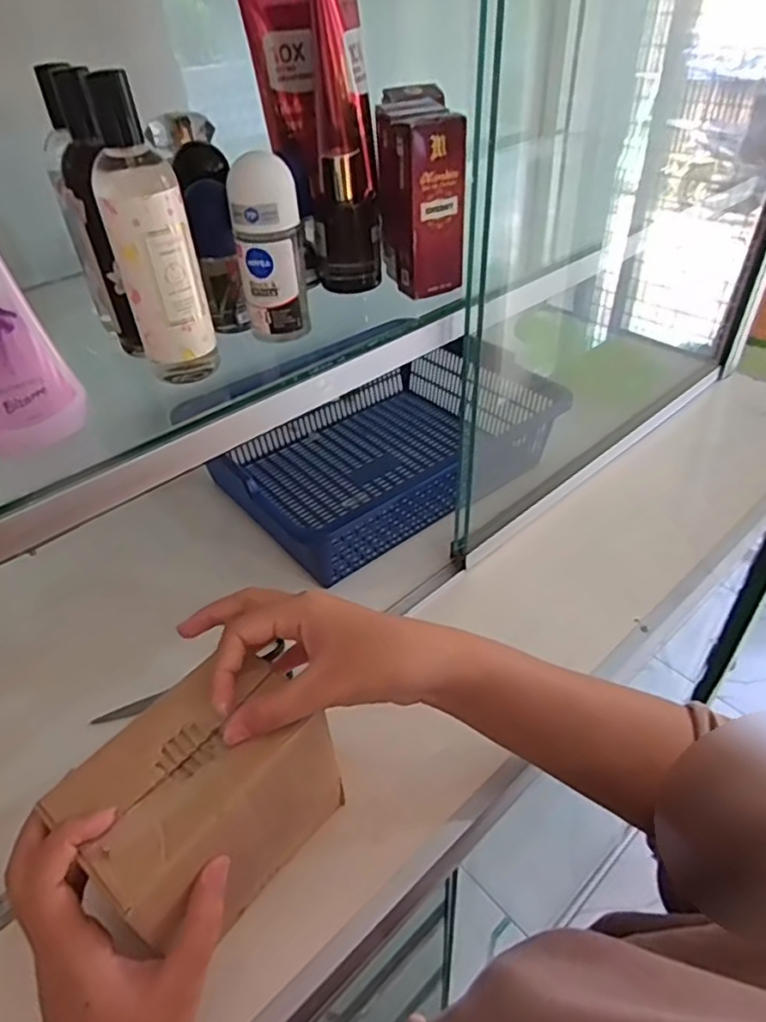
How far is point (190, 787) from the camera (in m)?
0.312
